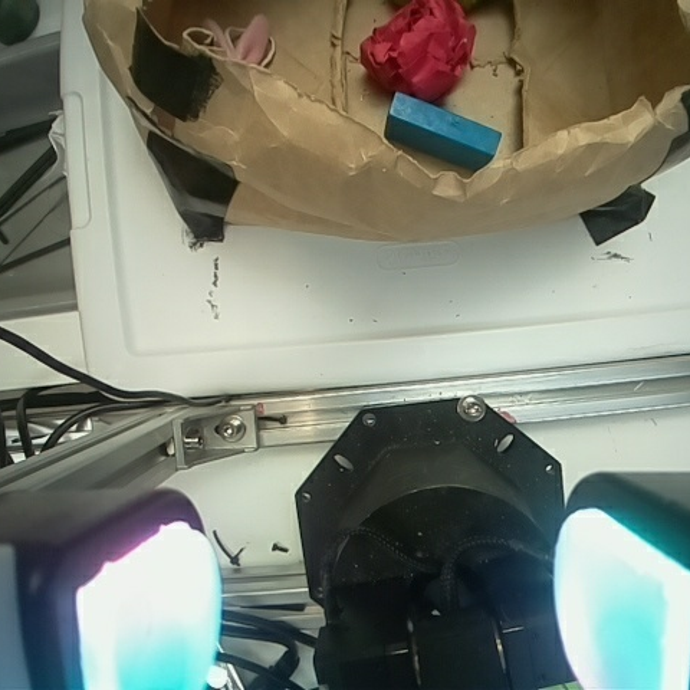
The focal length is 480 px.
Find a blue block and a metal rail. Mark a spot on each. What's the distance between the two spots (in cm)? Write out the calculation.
Blue block: at (443, 130), depth ≈ 25.4 cm
Metal rail: at (536, 396), depth ≈ 28.0 cm
Offset across the image ≈ 15.8 cm
Depth offset = 28.0 − 25.4 = 2.6 cm
Distance = √(offset across the image² + depth offset²) = √(15.8² + 2.6²) = 16.0 cm
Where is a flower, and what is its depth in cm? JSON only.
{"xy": [420, 45], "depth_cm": 24.1}
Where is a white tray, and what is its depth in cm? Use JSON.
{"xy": [408, 302], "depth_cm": 28.4}
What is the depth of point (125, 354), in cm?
28.7
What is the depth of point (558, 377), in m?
0.280
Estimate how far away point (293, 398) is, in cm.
28.2
